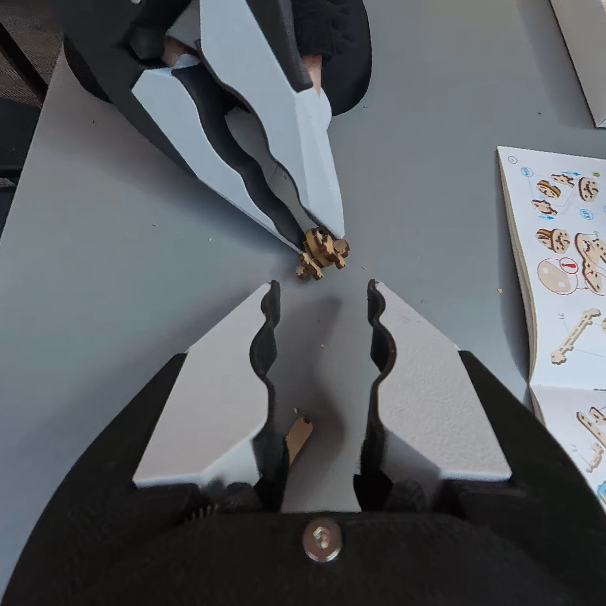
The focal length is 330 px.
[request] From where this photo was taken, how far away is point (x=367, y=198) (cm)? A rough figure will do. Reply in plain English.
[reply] The distance from the camera to point (x=367, y=198) is 19 centimeters.
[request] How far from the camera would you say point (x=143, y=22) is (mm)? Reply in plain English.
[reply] The camera sees point (x=143, y=22) at a depth of 131 millimeters.
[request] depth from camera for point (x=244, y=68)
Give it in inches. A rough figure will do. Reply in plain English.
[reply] Along the camera's viewing axis, point (x=244, y=68) is 5 inches out.
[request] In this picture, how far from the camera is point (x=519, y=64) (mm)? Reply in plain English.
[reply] Relative to the camera, point (x=519, y=64) sits at a depth of 234 millimeters.
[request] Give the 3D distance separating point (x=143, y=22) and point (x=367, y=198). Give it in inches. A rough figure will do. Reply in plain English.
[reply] In the real scene, point (x=143, y=22) and point (x=367, y=198) are separated by 5 inches, point to point.
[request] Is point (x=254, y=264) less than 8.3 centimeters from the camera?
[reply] Nope.
